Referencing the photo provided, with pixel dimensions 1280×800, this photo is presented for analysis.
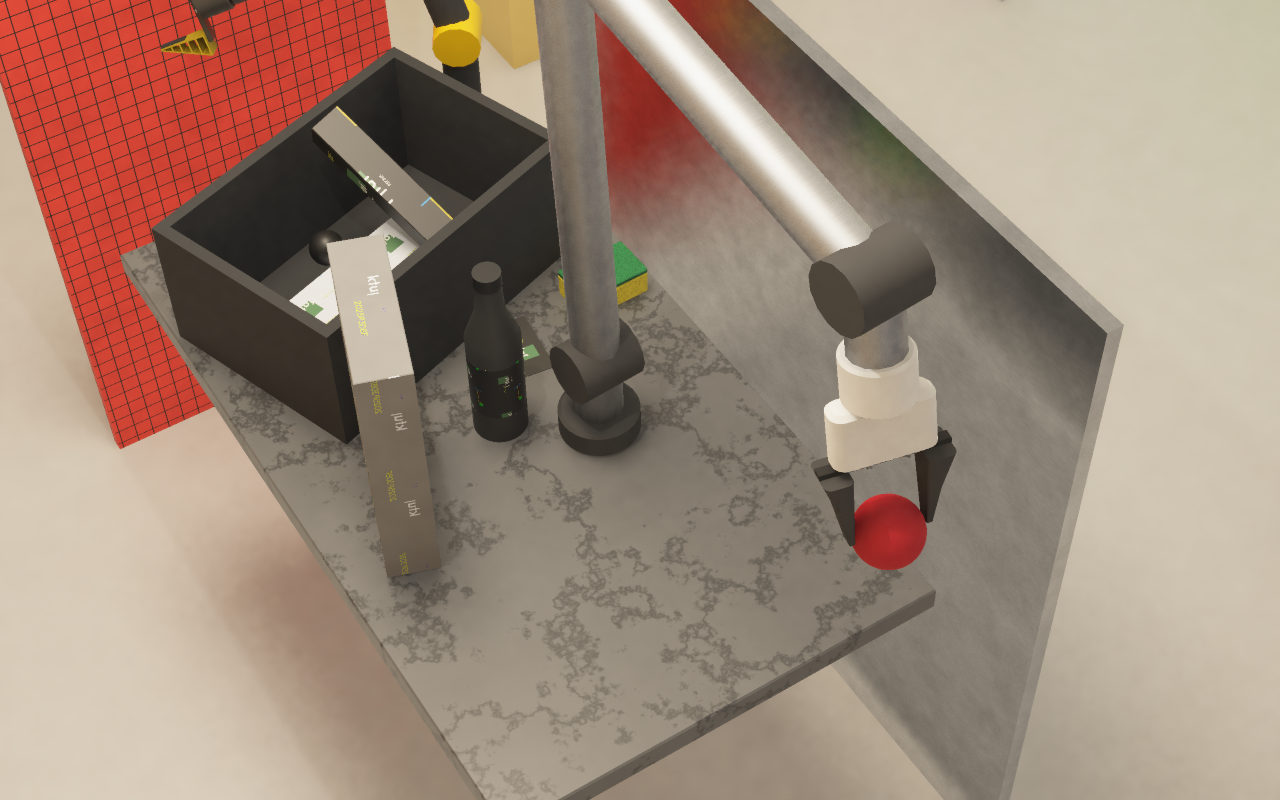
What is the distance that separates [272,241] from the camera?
237.2cm

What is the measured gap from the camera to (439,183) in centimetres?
249.5

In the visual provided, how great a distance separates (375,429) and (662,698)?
1.262 feet

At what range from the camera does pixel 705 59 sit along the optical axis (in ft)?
5.542

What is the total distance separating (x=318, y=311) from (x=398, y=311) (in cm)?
31.3

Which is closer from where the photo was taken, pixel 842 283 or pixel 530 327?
pixel 842 283

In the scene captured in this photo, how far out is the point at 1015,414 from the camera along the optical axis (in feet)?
6.980

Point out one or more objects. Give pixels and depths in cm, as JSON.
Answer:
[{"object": "box", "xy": [385, 403], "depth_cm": 191.8}, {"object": "bottle", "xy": [494, 360], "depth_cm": 213.3}]

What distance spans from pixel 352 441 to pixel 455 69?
49.8 cm

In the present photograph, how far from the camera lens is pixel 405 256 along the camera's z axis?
2291mm

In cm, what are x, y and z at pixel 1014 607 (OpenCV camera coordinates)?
(41.8, 23.1, 230.9)

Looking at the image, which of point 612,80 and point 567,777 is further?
point 612,80

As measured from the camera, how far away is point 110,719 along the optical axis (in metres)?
2.807

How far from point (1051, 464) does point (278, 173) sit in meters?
0.909

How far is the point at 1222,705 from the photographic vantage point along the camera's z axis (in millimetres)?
2799

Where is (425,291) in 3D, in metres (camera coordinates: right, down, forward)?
(-0.229, -0.116, 2.214)

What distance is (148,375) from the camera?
305.0 centimetres

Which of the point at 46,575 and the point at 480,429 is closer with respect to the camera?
the point at 480,429
